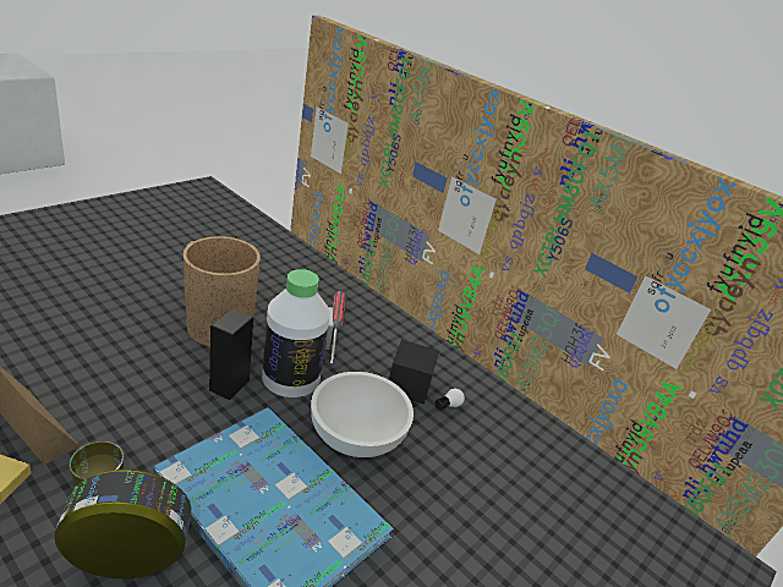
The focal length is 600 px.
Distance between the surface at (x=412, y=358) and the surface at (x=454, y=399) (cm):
6
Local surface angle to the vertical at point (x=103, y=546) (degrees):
0
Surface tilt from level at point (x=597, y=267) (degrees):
90
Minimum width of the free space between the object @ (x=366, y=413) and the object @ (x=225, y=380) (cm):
8
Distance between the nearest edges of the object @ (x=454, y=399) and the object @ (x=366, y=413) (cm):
5
